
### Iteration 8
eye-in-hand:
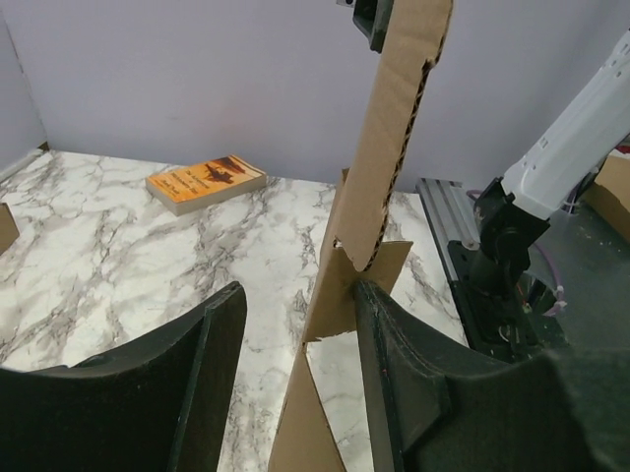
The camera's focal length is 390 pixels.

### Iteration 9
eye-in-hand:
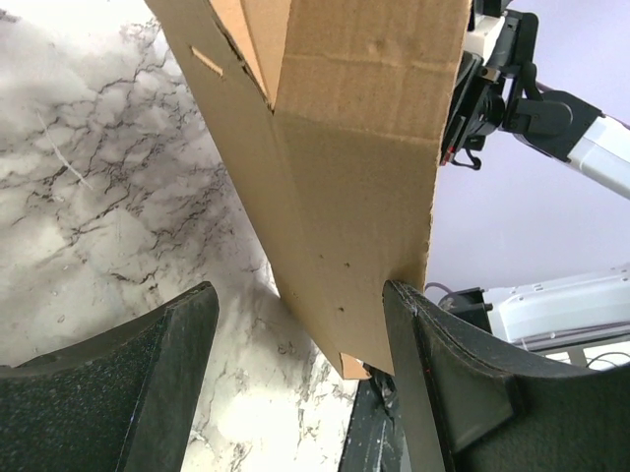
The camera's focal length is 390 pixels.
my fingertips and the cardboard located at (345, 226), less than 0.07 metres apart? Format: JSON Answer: {"value": true}
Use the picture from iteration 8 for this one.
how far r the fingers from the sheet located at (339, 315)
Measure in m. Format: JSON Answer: {"value_m": 0.022}
